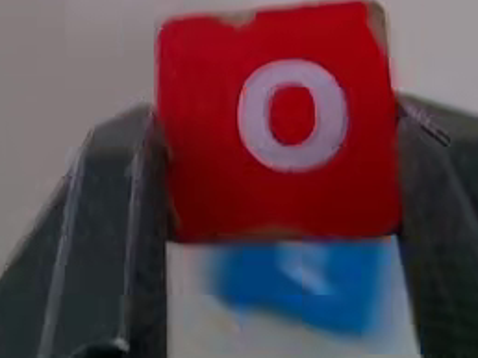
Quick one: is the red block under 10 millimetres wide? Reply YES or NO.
NO.
